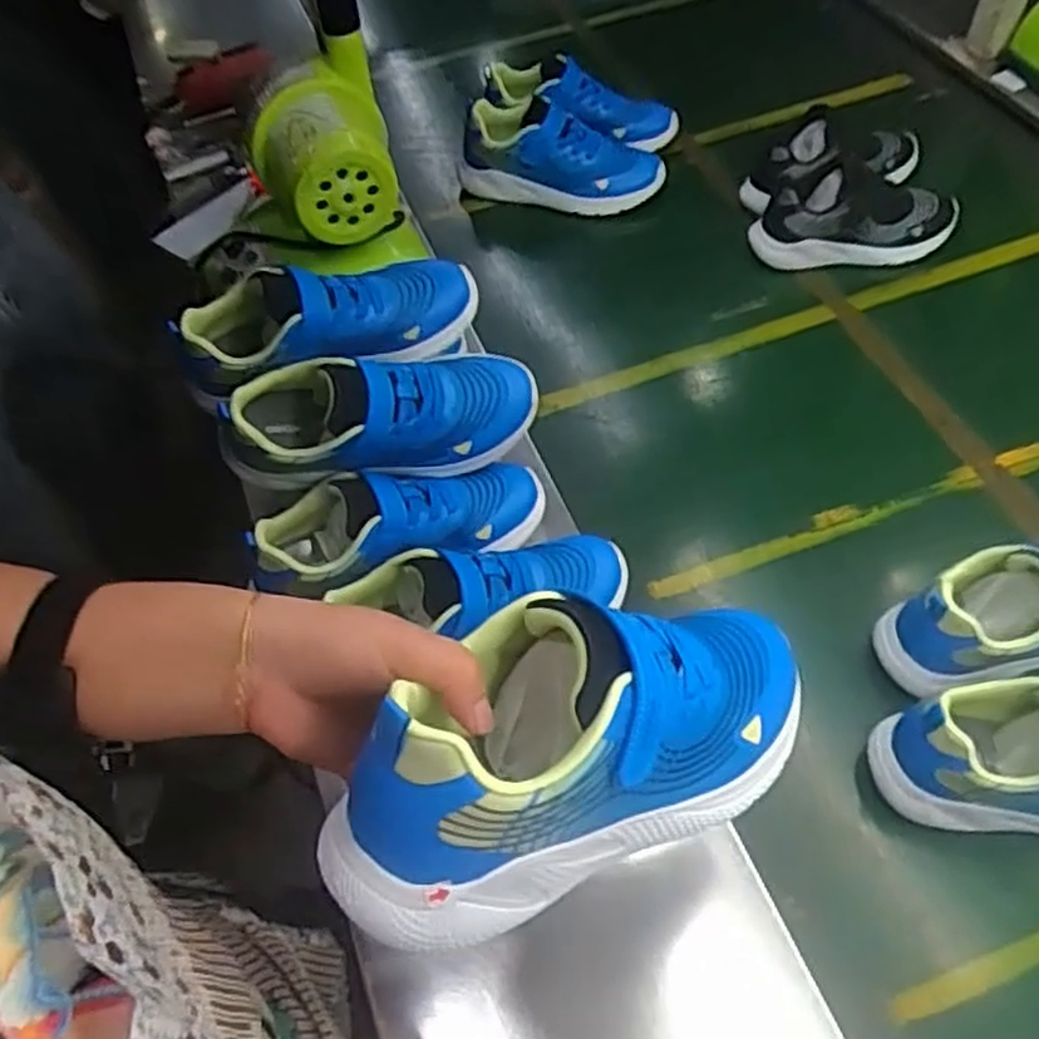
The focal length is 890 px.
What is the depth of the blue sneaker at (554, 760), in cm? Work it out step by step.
Opposite edges: (318, 867), (784, 634)
Actual size across the line of sight ≈ 21.9 cm
Apparent size = √((784 − 318)² + (867 − 634)²) = 521 px
Depth = focal length × actual size / apparent size = 890 × 21.9 / 521 = 37.4 cm
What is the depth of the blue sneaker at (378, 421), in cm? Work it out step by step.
Opposite edges: (219, 431), (539, 404)
Actual size across the line of sight ≈ 25.1 cm
Apparent size = √((539 − 219)² + (431 − 404)²) = 321 px
Depth = focal length × actual size / apparent size = 890 × 25.1 / 321 = 69.6 cm
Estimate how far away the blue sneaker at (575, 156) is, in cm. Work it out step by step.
Opposite edges: (464, 139), (666, 175)
Actual size across the line of sight ≈ 24.8 cm
Apparent size = √((666 − 464)² + (175 − 139)²) = 205 px
Depth = focal length × actual size / apparent size = 890 × 24.8 / 205 = 107.7 cm
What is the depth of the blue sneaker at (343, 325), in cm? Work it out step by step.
Opposite edges: (179, 350), (476, 282)
Actual size across the line of sight ≈ 25.0 cm
Apparent size = √((476 − 179)² + (350 − 282)²) = 305 px
Depth = focal length × actual size / apparent size = 890 × 25.0 / 305 = 73.0 cm
